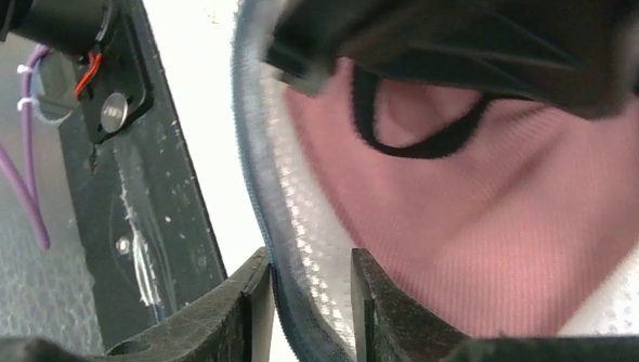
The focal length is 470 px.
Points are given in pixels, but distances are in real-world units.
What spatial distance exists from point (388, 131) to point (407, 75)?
5.7cm

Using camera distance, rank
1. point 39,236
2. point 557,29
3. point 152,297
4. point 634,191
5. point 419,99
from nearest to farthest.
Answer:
point 557,29 → point 634,191 → point 419,99 → point 152,297 → point 39,236

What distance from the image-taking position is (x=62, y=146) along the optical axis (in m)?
0.401

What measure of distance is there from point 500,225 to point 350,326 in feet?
0.227

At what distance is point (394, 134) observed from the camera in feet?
0.563

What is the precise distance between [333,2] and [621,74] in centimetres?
7.6

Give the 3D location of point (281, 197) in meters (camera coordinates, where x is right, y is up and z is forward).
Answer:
(-0.011, -0.005, 0.134)

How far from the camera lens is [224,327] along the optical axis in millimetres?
85

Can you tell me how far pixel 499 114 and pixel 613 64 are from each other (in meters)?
0.056

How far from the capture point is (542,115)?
15.5cm

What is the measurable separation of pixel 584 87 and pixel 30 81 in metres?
0.471

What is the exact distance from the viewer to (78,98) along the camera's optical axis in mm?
390

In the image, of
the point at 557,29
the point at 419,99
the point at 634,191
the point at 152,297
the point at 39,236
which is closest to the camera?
the point at 557,29

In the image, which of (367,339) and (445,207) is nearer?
(367,339)

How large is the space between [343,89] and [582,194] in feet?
0.279

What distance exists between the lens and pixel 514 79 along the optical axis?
0.392ft

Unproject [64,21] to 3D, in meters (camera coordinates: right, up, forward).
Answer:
(-0.187, 0.117, 0.351)

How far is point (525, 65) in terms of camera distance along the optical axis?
0.116 m

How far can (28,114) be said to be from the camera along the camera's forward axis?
43.4cm

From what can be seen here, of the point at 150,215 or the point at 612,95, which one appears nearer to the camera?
the point at 612,95

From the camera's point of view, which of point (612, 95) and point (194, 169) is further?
point (194, 169)

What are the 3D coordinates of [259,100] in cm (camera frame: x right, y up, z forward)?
(-1.7, 2.3, 13.5)

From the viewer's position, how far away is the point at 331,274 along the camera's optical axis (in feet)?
0.440
